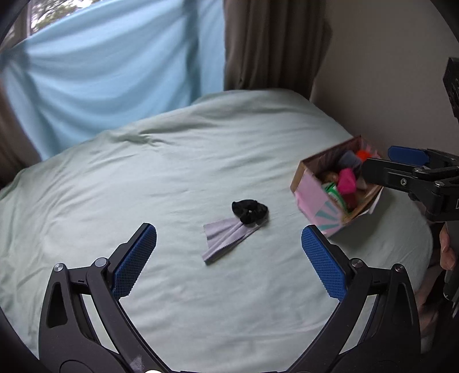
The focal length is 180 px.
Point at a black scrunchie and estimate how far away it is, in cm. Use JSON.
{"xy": [250, 211], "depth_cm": 39.8}
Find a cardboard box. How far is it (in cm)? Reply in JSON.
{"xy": [313, 201], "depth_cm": 36.7}
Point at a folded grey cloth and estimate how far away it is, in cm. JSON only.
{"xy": [225, 240], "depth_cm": 35.6}
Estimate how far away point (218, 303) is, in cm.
27.2
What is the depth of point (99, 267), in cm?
6.0
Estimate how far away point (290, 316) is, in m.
0.248
